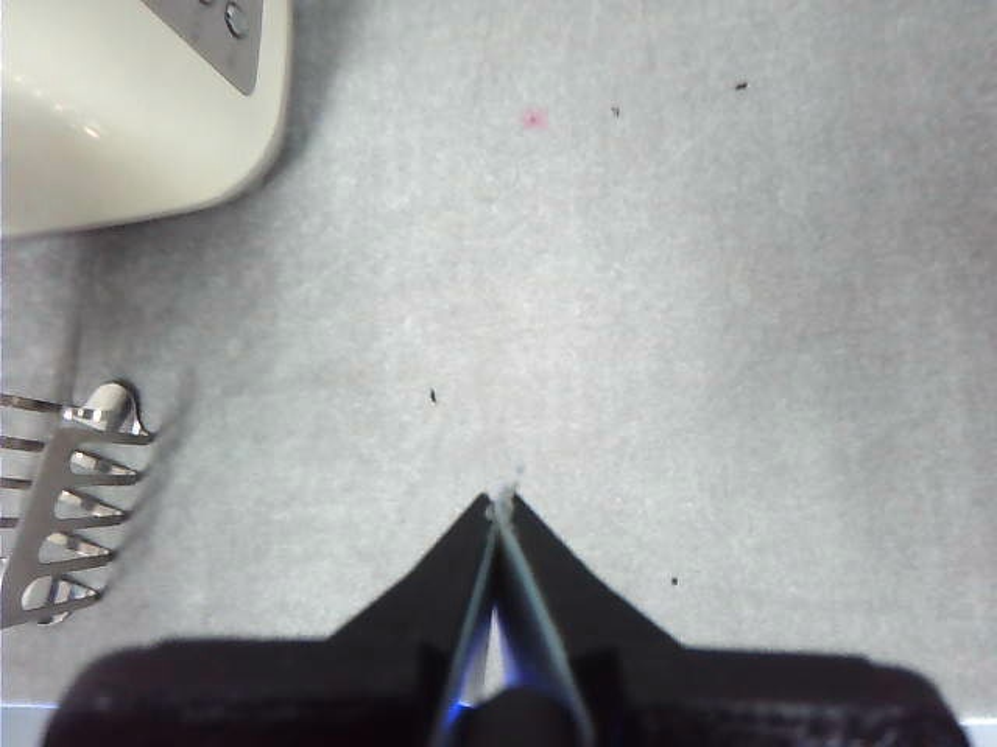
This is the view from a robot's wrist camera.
TCP lateral offset to the toaster @ (x=125, y=111) = Left 13.8 centimeters
fingertips to the toaster @ (x=125, y=111) along approach axis = 15.6 centimeters
hand-cam up/down offset from the tool axis to the toaster @ (x=125, y=111) = Up 6.8 centimeters
